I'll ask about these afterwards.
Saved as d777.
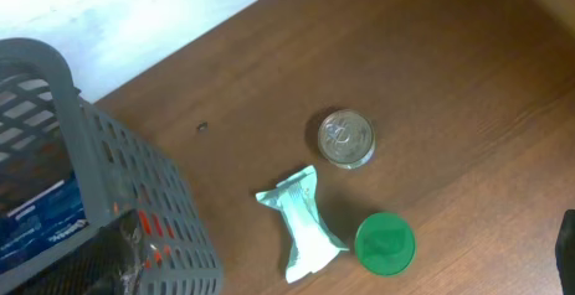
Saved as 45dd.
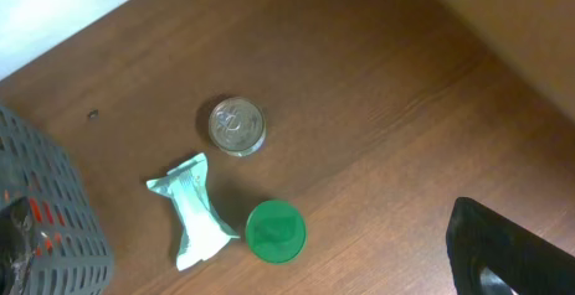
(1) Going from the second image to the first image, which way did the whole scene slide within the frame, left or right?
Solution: right
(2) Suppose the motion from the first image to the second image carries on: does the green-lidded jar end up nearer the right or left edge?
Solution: left
